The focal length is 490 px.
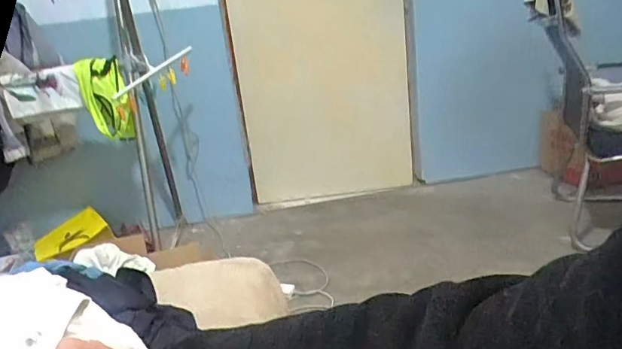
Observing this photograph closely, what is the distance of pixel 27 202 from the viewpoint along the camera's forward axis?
1.927 metres

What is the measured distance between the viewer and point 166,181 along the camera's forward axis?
6.990ft

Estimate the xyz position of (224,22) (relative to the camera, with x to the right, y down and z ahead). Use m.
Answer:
(-0.346, -0.609, 1.950)

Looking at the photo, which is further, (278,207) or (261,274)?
(278,207)

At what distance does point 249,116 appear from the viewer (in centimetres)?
217.8

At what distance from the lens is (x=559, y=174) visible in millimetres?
2057

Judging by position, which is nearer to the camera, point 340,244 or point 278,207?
point 340,244

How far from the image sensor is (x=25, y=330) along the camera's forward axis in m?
0.555

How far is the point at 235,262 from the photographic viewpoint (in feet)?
3.753

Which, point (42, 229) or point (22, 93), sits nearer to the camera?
point (22, 93)

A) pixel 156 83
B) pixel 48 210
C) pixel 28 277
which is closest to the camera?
pixel 28 277

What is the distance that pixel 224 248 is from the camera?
6.752 ft

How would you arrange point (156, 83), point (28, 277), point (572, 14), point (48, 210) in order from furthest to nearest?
point (48, 210), point (156, 83), point (572, 14), point (28, 277)

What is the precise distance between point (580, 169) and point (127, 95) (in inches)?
71.28

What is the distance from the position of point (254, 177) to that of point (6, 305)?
2.074 m

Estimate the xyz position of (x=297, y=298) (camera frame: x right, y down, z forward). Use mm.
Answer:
(-47, 418, 1631)

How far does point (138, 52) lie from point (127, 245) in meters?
0.657

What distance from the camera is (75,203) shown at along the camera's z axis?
1954mm

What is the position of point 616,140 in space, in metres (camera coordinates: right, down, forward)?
(0.913, -0.102, 1.453)

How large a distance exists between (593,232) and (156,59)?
1.799m

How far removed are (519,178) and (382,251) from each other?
0.688 m

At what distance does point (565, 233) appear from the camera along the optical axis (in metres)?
1.816
